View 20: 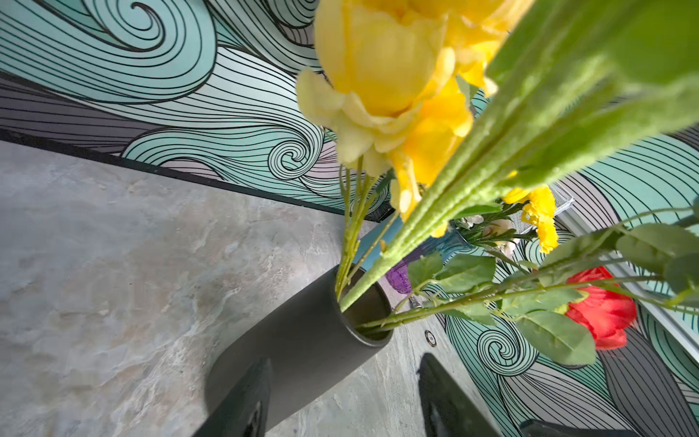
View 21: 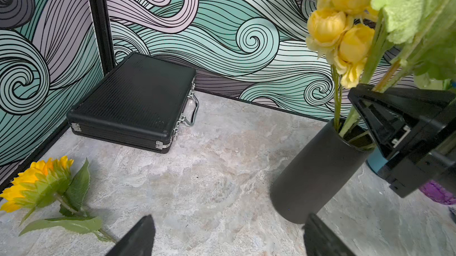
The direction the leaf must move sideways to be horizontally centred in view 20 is left.
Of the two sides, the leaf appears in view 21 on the left.
